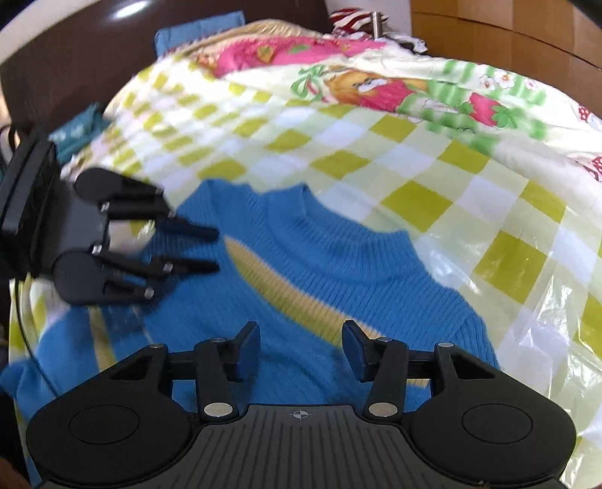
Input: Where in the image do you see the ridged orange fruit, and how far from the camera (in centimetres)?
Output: not in view
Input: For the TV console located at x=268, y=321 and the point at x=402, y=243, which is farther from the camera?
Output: can't see any TV console
Input: Locate a blue sweater and estimate the distance from the camera (centimetres).
Output: x=339, y=271, 22.5 cm
